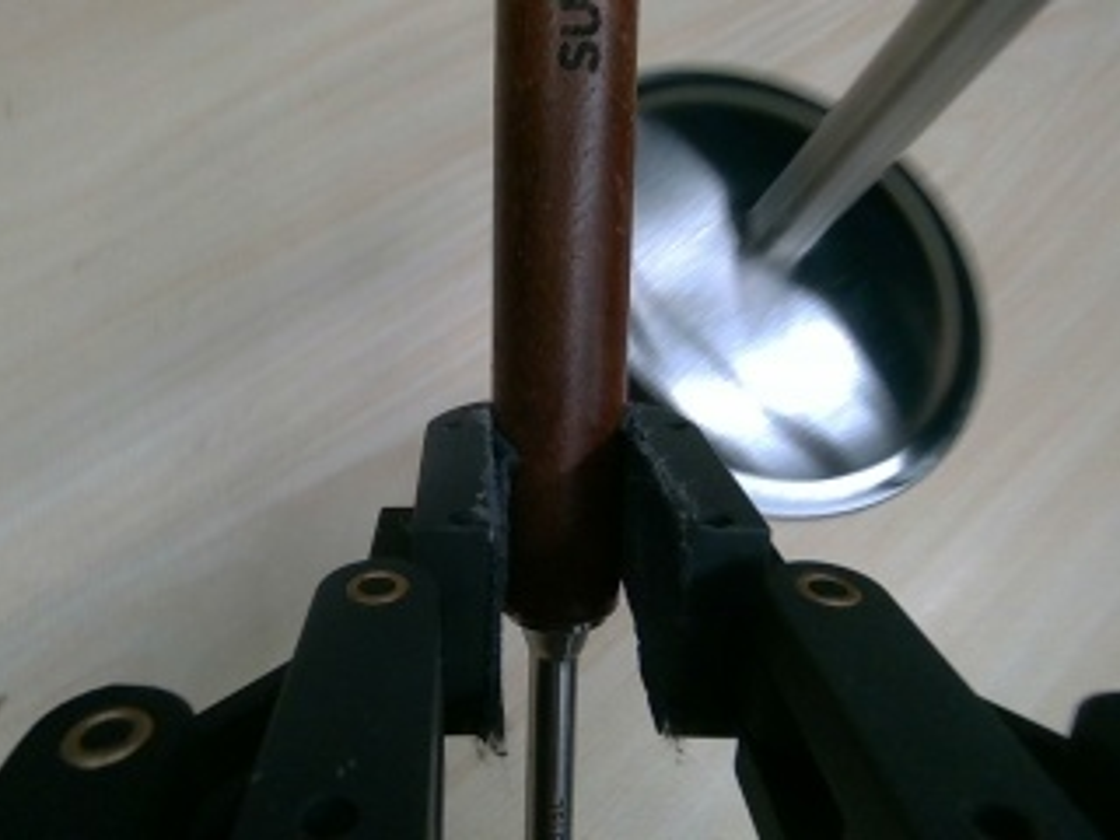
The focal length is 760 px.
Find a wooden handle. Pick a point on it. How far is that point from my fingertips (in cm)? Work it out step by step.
Where the fingertips would meet: at (559, 463), depth ~ 11.2 cm
Wooden handle: at (561, 299), depth ~ 8.7 cm
Ahead = object depth - fingertip depth = 8.7 - 11.2 = -2.5 cm
Right of the fingertips ~ -0.2 cm
Down from the fingertips ~ -2.0 cm
Distance = sqrt(ahead**2 + right**2 + down**2) = sqrt((-2.5)**2 + (-0.2)**2 + (-2.0)**2) = 3.2 cm
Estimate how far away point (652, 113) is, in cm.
22.8
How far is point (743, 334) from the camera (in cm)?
21.0
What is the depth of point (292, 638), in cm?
16.9
